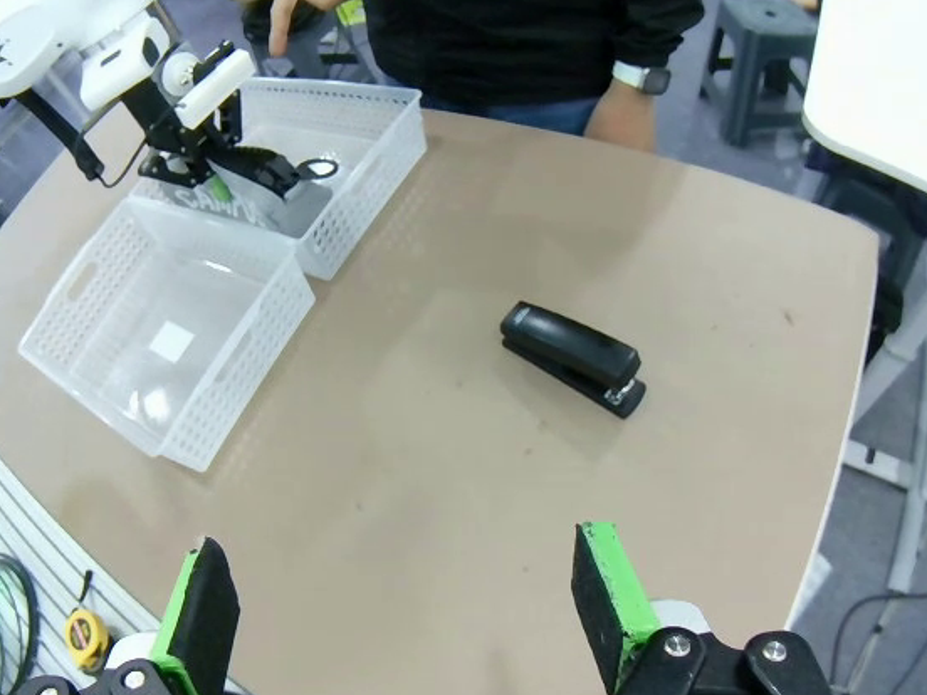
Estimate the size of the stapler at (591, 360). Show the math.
True size ≈ 11.9 cm
Endpoints: (510, 311), (644, 393)
Size in the image = √((644 − 510)² + (393 − 311)²) = 157 px
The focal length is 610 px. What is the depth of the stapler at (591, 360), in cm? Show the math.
Distance from the camera = focal length × true size ÷ size in the image = 610 × 11.9 ÷ 157 = 46.2 cm
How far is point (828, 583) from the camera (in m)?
1.134
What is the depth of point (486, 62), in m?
0.603
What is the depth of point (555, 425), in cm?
45.8
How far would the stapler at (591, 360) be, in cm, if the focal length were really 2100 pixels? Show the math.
Distance from the camera = focal length × true size ÷ size in the image = 2100 × 11.9 ÷ 157 = 159.2 cm
